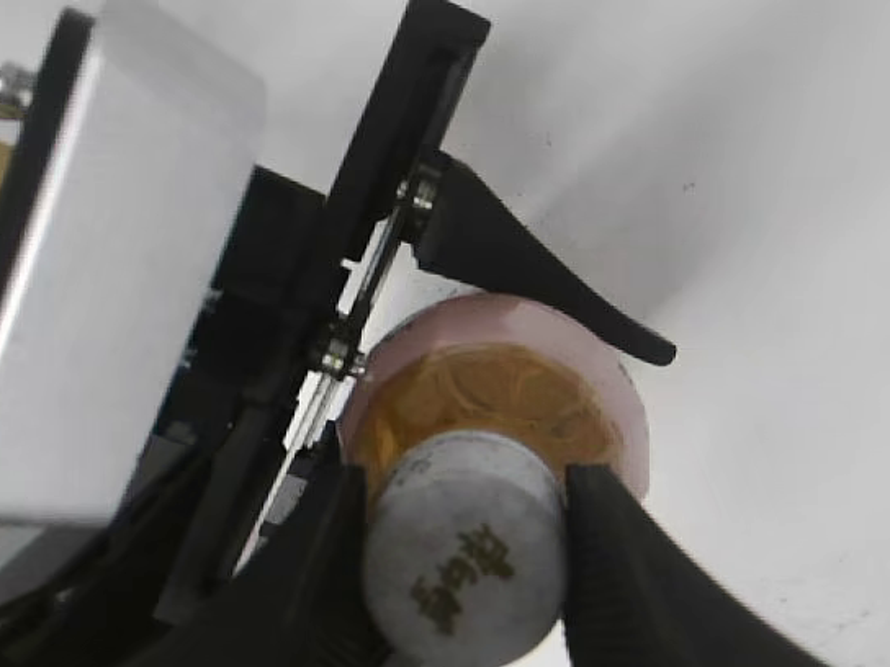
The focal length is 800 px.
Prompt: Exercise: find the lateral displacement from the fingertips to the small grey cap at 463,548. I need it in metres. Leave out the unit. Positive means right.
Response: -0.001

